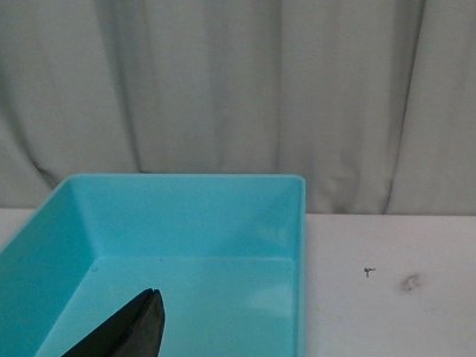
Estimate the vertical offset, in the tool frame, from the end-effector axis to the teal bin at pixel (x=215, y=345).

25.2 centimeters down

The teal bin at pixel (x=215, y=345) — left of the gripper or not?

Yes

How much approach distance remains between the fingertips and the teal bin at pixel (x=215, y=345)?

About 21.2 centimeters

